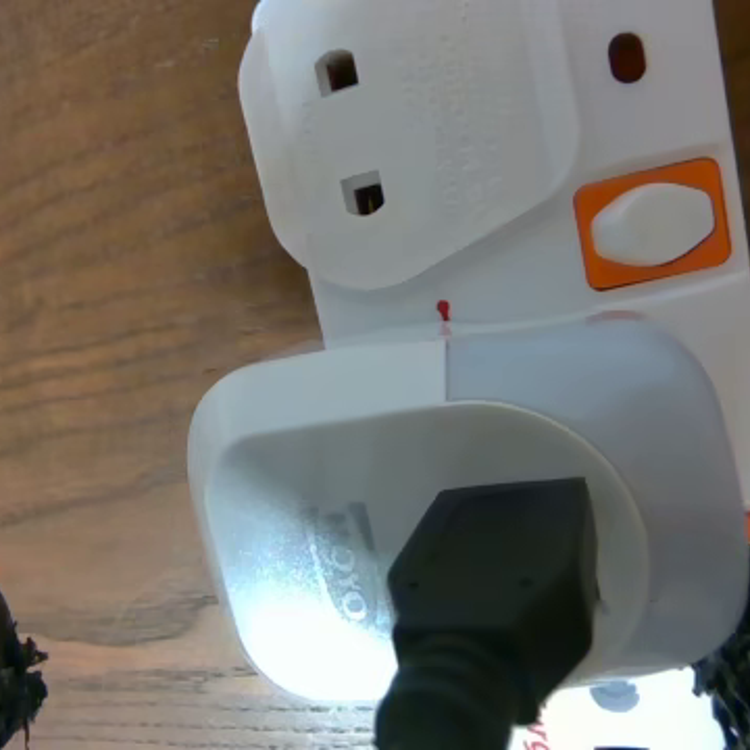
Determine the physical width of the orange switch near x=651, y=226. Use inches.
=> 0.8 inches, roughly.
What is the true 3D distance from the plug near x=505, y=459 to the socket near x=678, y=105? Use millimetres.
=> Approximately 58 millimetres.
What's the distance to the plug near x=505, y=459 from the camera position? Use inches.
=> 3.0 inches, roughly.
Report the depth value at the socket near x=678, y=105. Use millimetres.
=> Looks like 94 millimetres.
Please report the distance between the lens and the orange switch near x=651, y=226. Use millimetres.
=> Looks like 96 millimetres.
